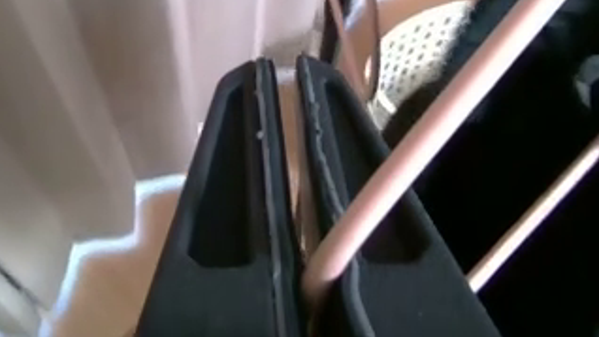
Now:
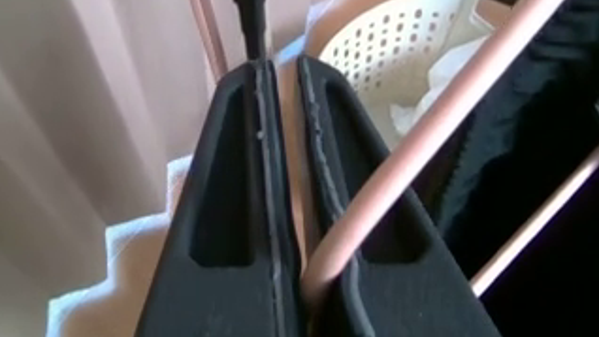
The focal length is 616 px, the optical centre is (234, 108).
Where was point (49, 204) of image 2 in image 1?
[90, 148]
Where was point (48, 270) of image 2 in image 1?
[77, 210]
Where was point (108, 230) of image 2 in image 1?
[138, 185]
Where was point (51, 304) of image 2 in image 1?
[75, 247]
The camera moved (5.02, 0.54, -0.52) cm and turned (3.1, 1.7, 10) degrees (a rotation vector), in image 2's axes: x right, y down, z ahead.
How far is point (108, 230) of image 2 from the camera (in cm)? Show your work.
Match in image 1: (138, 185)
Lens distortion: small
With the camera's turn undone = (138, 185) rotated by (-3.1, -1.7, -10) degrees = (136, 237)
Parallax in x = 136 − 108 = 28 px
Pixels from centre = 136 − 234 = -98 px
Depth = (focal length × move right − pixels from centre × move ahead) / parallax = (616 × 5.02 − (-98) × (-0.52)) / 28 = (3092.32 − 50.96) / 28 = 3041.36 / 28 = 108.6 cm
